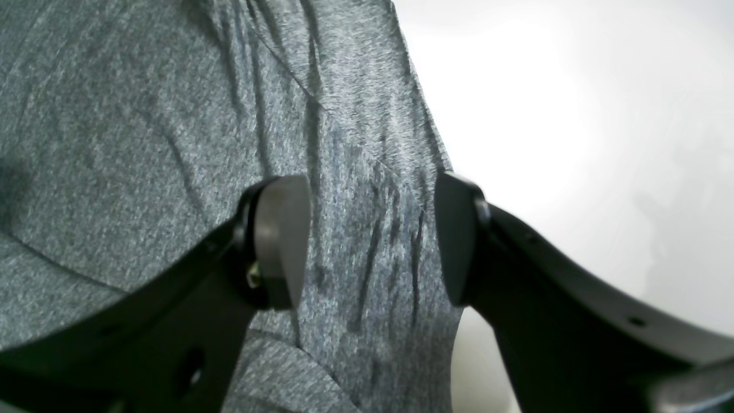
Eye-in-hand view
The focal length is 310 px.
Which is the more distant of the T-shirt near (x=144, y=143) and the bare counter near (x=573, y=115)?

The bare counter

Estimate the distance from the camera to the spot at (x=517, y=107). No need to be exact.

Roughly 28 centimetres

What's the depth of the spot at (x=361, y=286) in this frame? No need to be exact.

Roughly 25 centimetres

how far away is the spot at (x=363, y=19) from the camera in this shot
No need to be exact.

Roughly 27 centimetres

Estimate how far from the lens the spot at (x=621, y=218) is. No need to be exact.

Roughly 28 centimetres

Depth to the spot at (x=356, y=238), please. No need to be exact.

Roughly 26 centimetres

